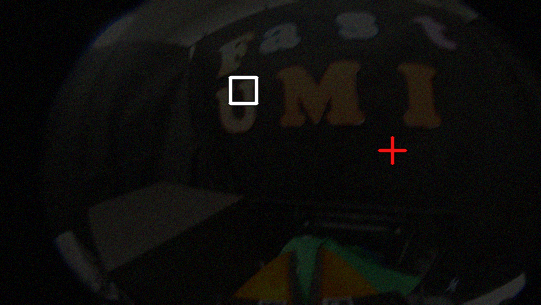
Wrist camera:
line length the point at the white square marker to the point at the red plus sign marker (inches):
32.8
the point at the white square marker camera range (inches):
39.0
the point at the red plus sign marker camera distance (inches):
24.5
